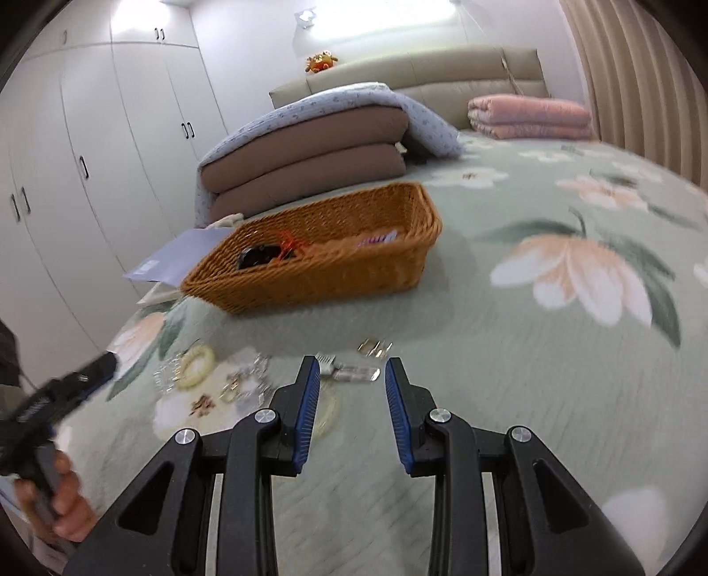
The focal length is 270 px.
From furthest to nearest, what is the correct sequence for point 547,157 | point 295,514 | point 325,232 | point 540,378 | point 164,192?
point 164,192
point 547,157
point 325,232
point 540,378
point 295,514

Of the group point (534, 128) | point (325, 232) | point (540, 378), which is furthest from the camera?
point (534, 128)

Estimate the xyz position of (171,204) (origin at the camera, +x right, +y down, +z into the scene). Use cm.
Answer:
(-103.7, -51.5, 123.5)

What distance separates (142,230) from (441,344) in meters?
1.465

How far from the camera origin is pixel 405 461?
0.230 ft

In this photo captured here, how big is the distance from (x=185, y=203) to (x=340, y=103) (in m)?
1.245

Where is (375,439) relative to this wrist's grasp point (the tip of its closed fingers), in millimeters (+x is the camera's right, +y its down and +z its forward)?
(12, 49, 16)

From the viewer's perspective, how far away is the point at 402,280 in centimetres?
23.9

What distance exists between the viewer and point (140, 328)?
0.374 metres

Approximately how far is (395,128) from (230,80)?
1848 millimetres

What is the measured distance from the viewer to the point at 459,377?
0.163 m

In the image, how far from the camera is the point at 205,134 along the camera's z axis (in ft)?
4.879

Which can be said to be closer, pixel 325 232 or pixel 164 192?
pixel 325 232

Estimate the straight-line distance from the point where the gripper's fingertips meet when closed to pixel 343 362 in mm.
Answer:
77

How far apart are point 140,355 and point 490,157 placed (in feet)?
3.062

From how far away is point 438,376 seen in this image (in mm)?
169

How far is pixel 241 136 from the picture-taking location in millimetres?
631

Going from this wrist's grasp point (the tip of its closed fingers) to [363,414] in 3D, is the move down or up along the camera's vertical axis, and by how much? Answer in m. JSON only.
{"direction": "down", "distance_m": 0.040}

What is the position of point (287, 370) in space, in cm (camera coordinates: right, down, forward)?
(-5.4, 6.2, 21.4)

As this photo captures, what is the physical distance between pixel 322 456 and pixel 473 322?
146mm

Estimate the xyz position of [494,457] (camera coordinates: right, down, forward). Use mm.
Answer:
(42, 48, 63)

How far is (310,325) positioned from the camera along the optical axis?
252mm

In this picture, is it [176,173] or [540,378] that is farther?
[176,173]

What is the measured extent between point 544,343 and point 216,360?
292mm

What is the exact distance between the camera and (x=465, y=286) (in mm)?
233

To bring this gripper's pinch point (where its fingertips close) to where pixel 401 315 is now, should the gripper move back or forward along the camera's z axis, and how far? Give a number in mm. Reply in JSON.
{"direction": "forward", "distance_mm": 100}

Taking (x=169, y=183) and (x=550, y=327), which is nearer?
(x=550, y=327)
